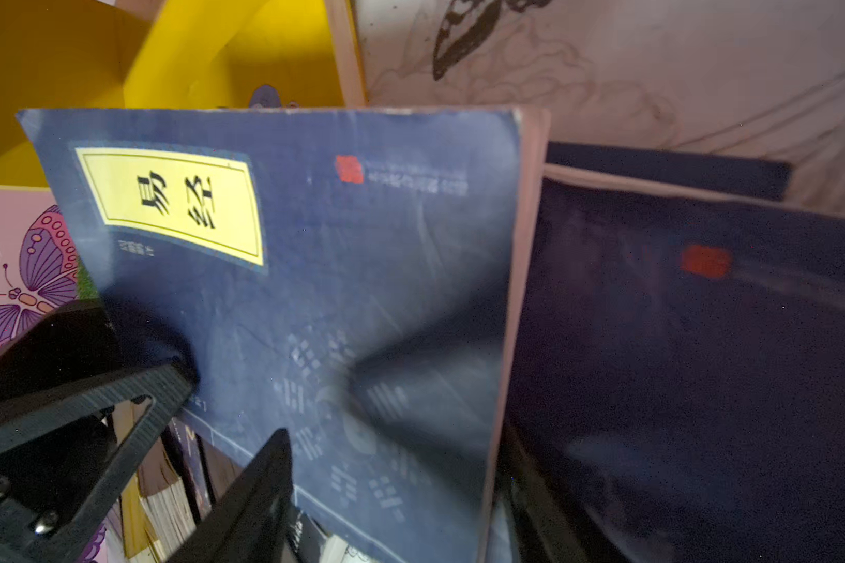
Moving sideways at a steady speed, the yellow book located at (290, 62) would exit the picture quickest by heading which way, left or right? left
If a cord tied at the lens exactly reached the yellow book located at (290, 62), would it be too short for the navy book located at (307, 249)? no
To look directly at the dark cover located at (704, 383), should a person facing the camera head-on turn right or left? left
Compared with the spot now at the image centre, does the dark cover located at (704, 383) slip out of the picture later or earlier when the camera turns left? earlier
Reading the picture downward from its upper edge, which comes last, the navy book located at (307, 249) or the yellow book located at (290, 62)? the navy book
